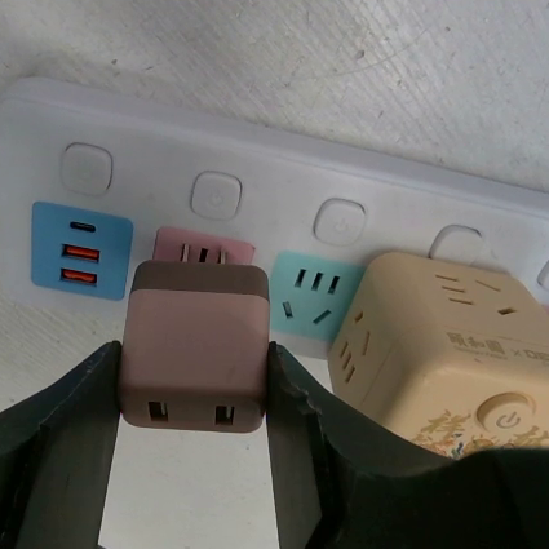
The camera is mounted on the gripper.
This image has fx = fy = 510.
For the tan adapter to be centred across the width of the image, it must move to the left.
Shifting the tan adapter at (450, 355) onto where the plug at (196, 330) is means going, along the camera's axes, 64 millimetres to the left, 6 millimetres up and 11 millimetres forward.
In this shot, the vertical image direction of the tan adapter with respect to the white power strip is down.
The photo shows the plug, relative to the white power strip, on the left.
